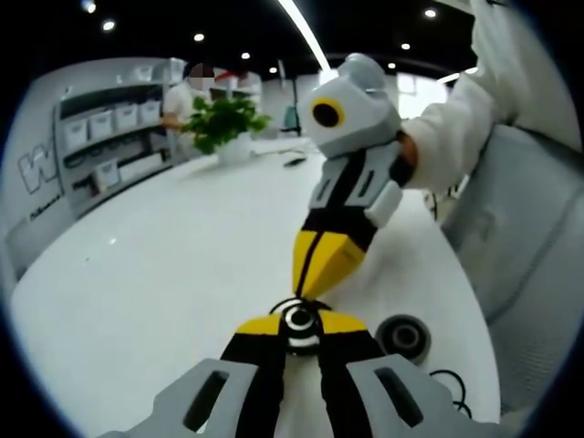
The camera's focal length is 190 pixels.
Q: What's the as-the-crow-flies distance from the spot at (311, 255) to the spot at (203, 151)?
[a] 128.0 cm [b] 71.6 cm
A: [b]
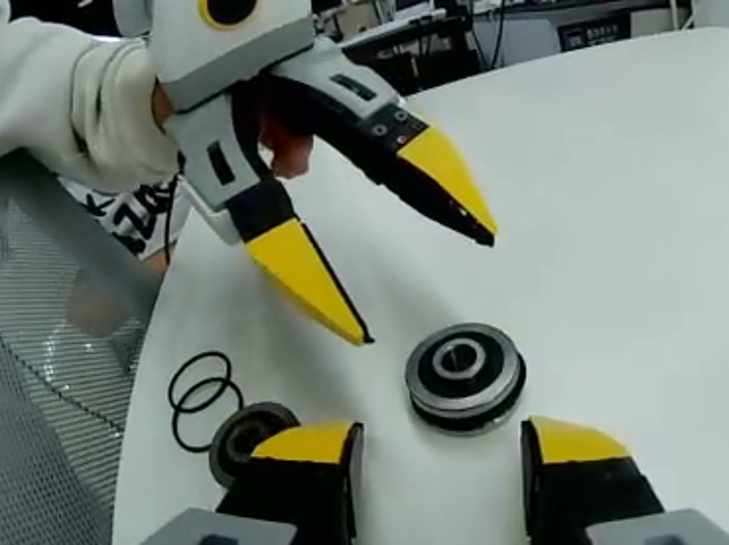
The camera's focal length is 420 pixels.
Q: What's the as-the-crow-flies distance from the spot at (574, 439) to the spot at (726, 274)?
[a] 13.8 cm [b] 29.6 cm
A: [a]
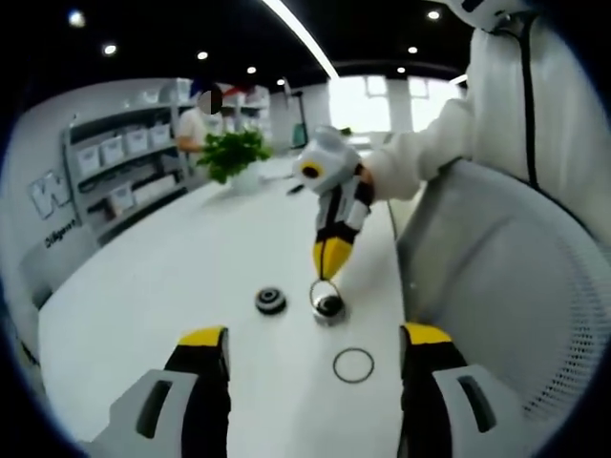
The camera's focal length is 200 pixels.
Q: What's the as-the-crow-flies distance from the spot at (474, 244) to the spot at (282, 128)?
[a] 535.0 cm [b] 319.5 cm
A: [a]
